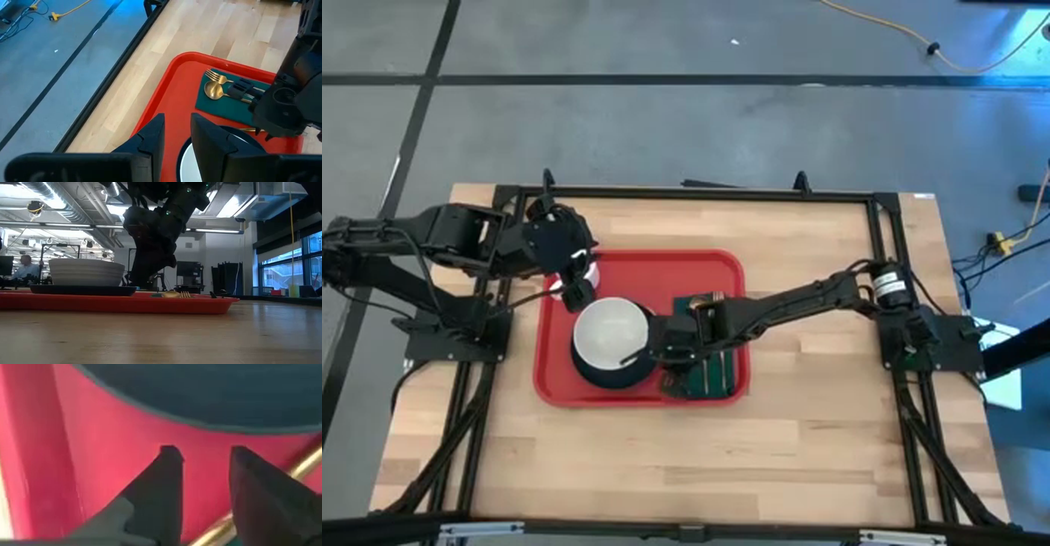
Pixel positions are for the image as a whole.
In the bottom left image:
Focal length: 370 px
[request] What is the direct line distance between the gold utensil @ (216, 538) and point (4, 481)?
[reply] 0.086 m
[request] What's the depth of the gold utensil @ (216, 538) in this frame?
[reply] 0.150 m
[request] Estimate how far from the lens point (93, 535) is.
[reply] 0.062 m
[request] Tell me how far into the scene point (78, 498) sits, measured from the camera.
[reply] 0.168 m
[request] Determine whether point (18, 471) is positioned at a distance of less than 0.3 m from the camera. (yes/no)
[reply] Yes
